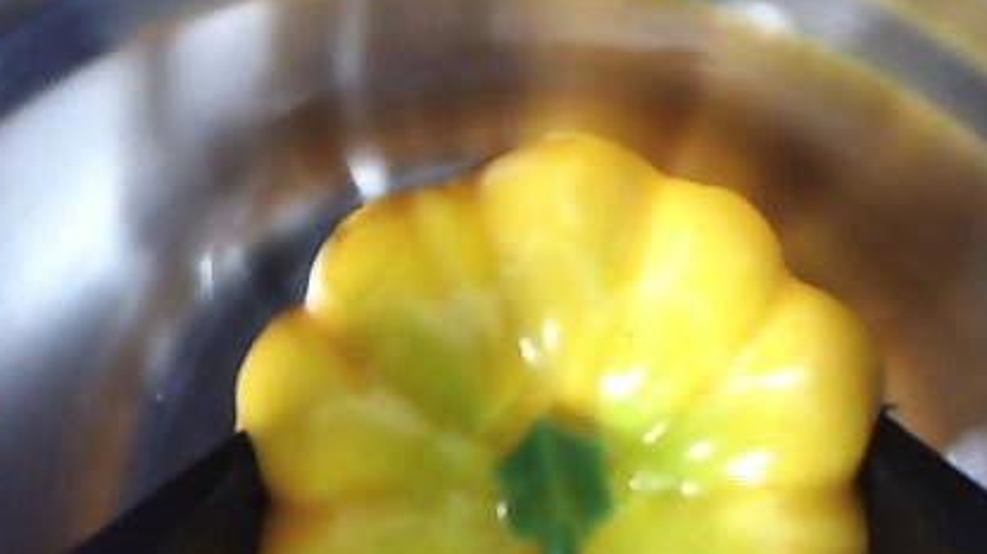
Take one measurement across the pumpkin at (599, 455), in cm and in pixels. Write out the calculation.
True span ~ 5.9 cm
Opposite edges: (260, 455), (862, 455)
Span in pixels = 862 - 260 = 602 px
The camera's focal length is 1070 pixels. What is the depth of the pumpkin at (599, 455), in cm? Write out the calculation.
Distance = focal length * true span / span in pixels = 1070 * 5.9 / 602 = 10.5 cm
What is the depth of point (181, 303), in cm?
14.3
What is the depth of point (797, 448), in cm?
10.4
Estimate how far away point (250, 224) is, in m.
0.141
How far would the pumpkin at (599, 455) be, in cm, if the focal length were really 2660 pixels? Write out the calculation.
Distance = focal length * true span / span in pixels = 2660 * 5.9 / 602 = 26.1 cm
